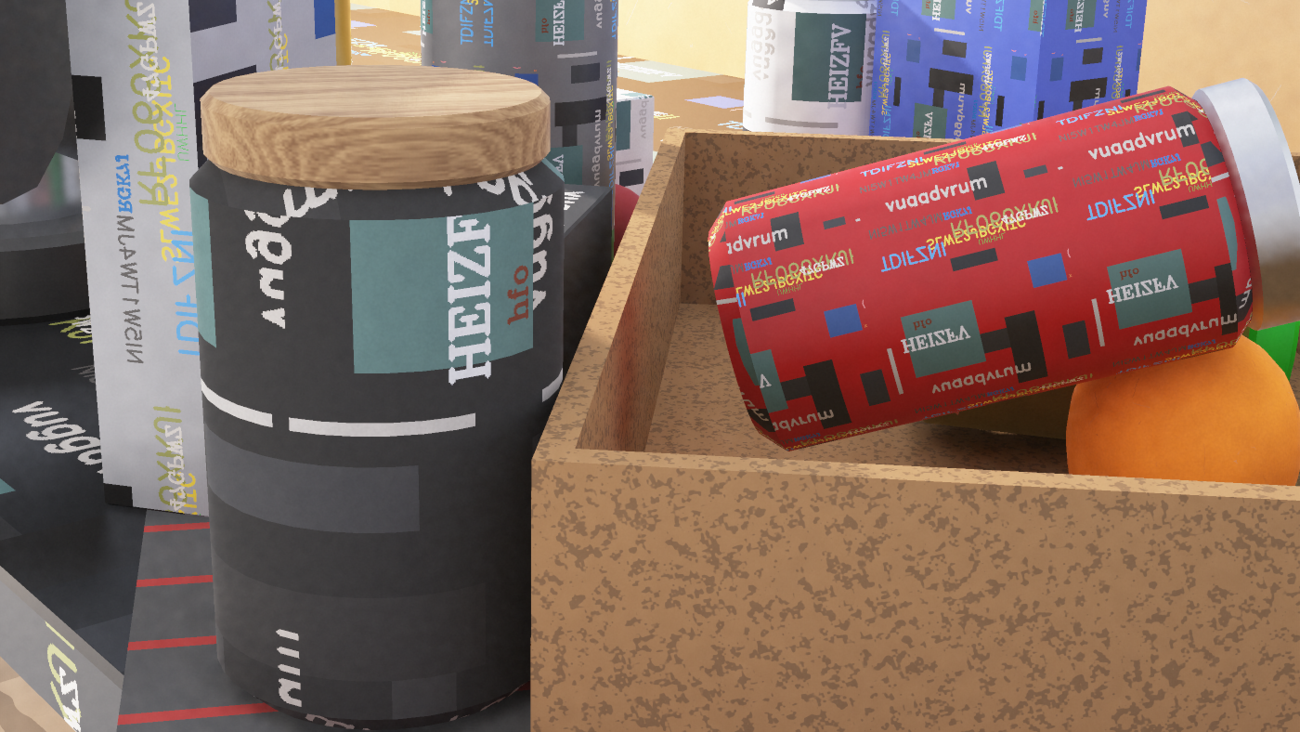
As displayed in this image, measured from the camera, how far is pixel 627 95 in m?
0.797

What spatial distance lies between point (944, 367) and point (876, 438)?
0.144 meters

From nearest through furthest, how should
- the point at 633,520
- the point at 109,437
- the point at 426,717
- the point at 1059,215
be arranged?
the point at 633,520, the point at 426,717, the point at 1059,215, the point at 109,437

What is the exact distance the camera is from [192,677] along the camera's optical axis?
415 mm

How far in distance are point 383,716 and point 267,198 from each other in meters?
0.118

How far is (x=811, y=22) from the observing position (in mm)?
774

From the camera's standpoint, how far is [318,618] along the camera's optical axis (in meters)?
0.380

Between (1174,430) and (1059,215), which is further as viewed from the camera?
(1174,430)

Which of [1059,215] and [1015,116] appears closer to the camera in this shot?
[1059,215]

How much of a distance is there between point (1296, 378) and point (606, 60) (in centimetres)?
28.5

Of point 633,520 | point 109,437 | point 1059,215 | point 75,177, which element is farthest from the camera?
point 75,177

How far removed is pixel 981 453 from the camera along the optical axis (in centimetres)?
56.4

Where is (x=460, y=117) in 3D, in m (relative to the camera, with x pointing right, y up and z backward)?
(-0.039, 0.051, -0.356)

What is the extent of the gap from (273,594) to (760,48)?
47.4 cm

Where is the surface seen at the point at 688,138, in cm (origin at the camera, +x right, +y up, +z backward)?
(1.6, 9.2, -70.3)

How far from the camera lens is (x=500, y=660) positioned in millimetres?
395

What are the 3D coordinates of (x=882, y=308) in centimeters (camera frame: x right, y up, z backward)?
(5.7, 1.4, -42.8)

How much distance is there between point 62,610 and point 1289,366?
360 mm

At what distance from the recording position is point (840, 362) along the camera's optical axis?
433 mm

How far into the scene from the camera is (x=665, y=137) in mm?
691

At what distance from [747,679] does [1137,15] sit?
474mm

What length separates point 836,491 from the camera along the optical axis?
0.347 metres

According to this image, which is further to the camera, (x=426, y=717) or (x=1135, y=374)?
(x=1135, y=374)
